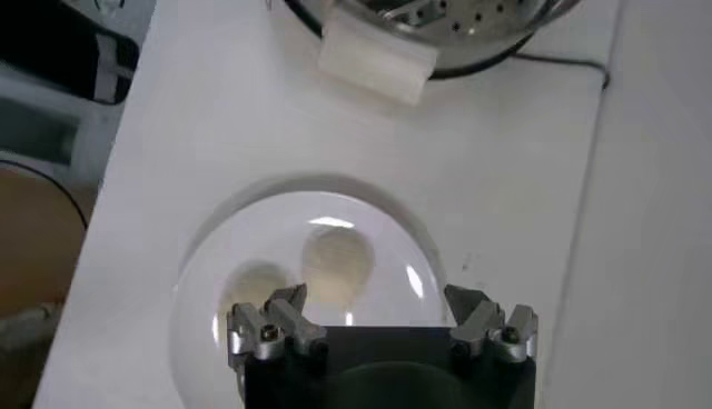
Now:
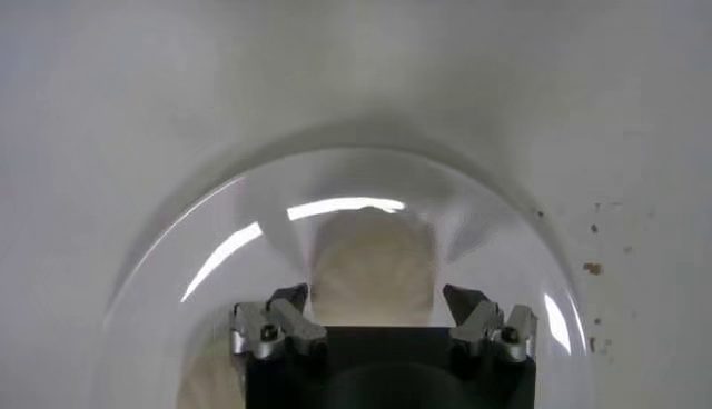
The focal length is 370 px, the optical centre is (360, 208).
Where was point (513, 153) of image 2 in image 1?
[427, 216]
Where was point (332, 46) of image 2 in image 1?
[341, 135]
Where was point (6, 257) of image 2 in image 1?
[137, 208]
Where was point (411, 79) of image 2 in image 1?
[380, 162]
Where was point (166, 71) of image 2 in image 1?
[249, 128]
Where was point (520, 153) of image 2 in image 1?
[431, 216]
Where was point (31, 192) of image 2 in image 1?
[160, 176]
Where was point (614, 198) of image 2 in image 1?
[479, 253]
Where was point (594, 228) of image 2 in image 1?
[464, 266]
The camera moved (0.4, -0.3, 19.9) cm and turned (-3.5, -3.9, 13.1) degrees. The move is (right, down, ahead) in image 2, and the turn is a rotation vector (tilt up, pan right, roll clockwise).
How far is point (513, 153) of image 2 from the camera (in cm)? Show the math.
Same point in image 1: (427, 216)
Lens distortion: small
Corrected for the turn = (427, 216) rotated by (3.5, 3.9, -13.1) degrees = (451, 175)
Parallax in x = 451 - 513 = -62 px
Pixels from centre = 451 - 360 = 91 px
Depth = (focal length * move right - pixels from centre * move ahead) / parallax = (370 * 0.4 - 91 * 19.9) / (-62) = (148 - 1810.9) / (-62) = -1662.9 / (-62) = 26.8 cm
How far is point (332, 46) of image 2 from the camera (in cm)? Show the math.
Same point in image 1: (341, 135)
Lens distortion: small
Corrected for the turn = (341, 135) rotated by (3.5, 3.9, -13.1) degrees = (347, 115)
Parallax in y = 115 - 46 = 69 px
Pixels from centre = 115 - 208 = -93 px
Depth = (focal length * move down - pixels from centre * move ahead) / parallax = (370 * (-0.3) - (-93) * 19.9) / 69 = (-111 - (-1850.7)) / 69 = 1739.7 / 69 = 25.2 cm
